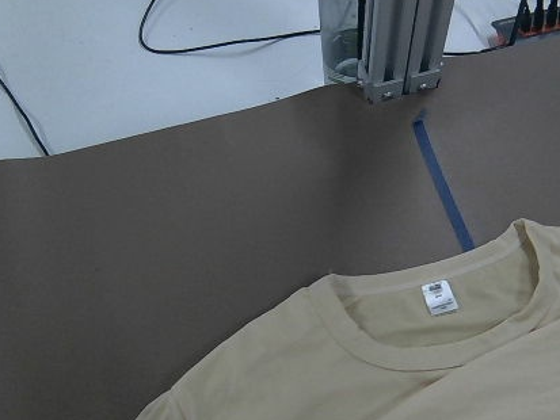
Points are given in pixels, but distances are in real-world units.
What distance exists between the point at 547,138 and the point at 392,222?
0.157 metres

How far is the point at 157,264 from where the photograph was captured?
49.1cm

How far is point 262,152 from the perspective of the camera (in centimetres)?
53.5

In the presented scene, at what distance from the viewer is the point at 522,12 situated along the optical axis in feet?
2.228

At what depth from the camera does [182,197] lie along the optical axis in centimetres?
51.9

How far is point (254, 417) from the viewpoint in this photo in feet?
1.398

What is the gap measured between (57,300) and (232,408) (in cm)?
15.8

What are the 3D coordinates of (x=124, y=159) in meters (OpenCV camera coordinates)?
(-0.129, -0.042, 0.541)

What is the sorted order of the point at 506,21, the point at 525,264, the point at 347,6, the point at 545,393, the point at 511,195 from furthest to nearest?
the point at 506,21 > the point at 347,6 > the point at 511,195 > the point at 525,264 > the point at 545,393

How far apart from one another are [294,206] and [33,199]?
8.29 inches

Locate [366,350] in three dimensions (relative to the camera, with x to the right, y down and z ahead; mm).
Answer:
(62, 100, 444)

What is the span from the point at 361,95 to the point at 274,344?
23.6 centimetres

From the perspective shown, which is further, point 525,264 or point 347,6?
point 347,6

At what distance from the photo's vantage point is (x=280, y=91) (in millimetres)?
706

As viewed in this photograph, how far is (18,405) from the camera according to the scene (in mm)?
444

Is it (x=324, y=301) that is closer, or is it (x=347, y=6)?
(x=324, y=301)

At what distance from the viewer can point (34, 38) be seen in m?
0.767

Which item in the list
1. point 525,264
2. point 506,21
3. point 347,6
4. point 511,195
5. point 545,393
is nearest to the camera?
point 545,393

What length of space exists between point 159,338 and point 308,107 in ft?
0.765

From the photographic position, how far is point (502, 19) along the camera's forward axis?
28.27 inches

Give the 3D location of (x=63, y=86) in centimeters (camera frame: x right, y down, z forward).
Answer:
(-23.8, -13.6, 72.8)

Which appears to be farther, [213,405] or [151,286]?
[151,286]

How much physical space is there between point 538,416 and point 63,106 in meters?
0.569
